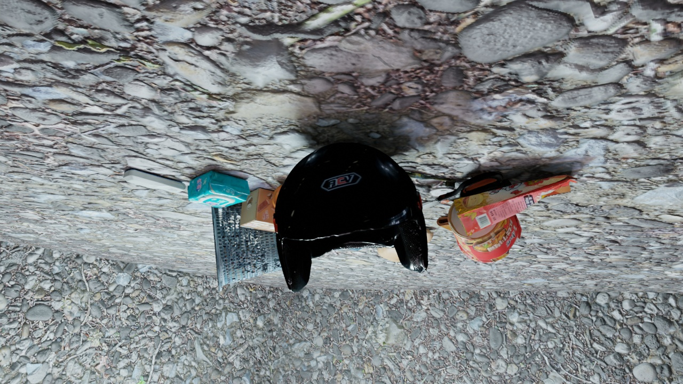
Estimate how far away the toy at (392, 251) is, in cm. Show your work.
Endpoints: (378, 255), (433, 233)
True span ≈ 17.5 cm
Span in pixels = √((433 - 378)² + (255 - 233)²) = 59 px
Focal length ≈ 490 px
Distance = focal length · true span / span in pixels = 490 · 17.5 / 59 = 145.3 cm
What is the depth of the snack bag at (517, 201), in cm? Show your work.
Endpoints: (462, 226), (573, 177)
True span ≈ 21.8 cm
Span in pixels = √((573 - 462)² + (226 - 177)²) = 121 px
Distance = focal length · true span / span in pixels = 490 · 21.8 / 121 = 88.3 cm
